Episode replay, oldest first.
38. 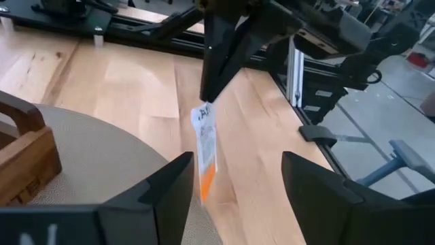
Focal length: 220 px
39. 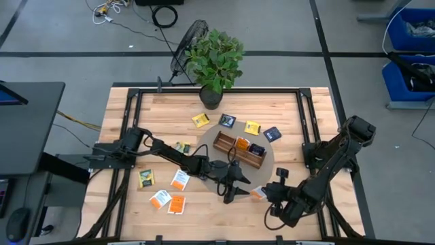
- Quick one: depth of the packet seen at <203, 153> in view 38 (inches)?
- The z-distance from the camera to the packet seen at <203, 153> in view 38 is 6 inches.
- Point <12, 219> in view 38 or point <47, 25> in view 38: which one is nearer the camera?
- Of the two, point <12, 219> in view 38 and point <47, 25> in view 38, the one nearest the camera is point <12, 219> in view 38.
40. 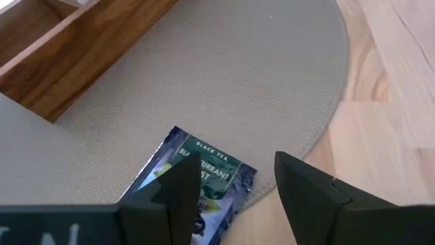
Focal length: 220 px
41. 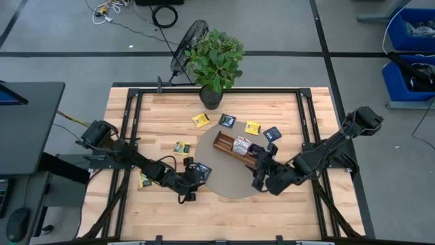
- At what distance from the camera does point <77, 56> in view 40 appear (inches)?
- The distance between the lens and point <77, 56> in view 40 is 7 inches.
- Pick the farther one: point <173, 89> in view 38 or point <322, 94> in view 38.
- Between point <173, 89> in view 38 and point <322, 94> in view 38, the more distant from the lens is point <322, 94> in view 38.
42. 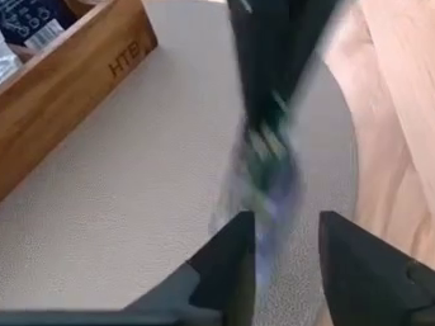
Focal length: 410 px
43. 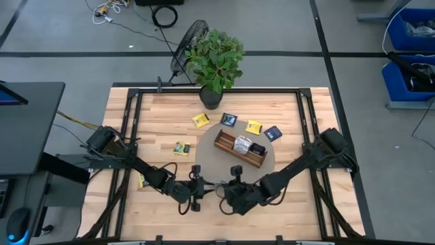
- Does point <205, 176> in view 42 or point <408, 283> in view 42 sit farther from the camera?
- Of point <205, 176> in view 42 and point <408, 283> in view 42, the one sitting further away is point <205, 176> in view 42.
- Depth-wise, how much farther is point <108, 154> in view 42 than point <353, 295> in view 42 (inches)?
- The difference in camera distance, point <108, 154> in view 42 minus point <353, 295> in view 42, is 7 inches.
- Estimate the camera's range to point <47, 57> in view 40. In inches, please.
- Point <47, 57> in view 40 has a depth from the camera of 6 inches.
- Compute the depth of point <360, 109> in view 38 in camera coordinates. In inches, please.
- Looking through the camera, point <360, 109> in view 38 is about 101 inches away.
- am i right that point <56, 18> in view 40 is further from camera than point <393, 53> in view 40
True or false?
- true
